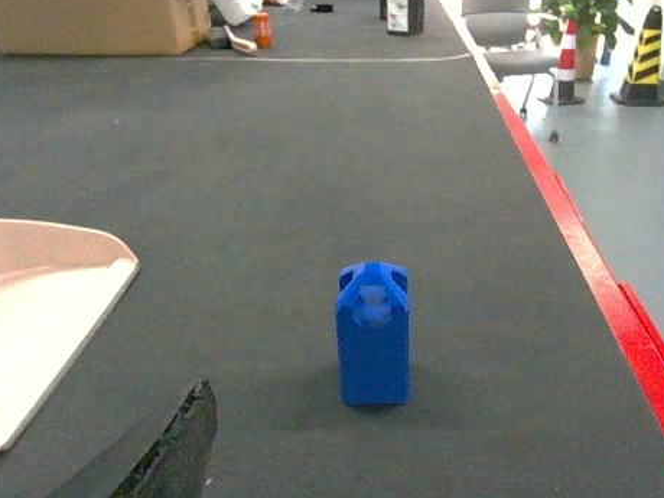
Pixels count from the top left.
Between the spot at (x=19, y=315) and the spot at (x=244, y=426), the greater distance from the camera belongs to the spot at (x=19, y=315).
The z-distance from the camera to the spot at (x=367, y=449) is 35.9 centimetres.
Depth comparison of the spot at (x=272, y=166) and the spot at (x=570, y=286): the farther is the spot at (x=272, y=166).
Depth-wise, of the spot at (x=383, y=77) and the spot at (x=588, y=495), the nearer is the spot at (x=588, y=495).
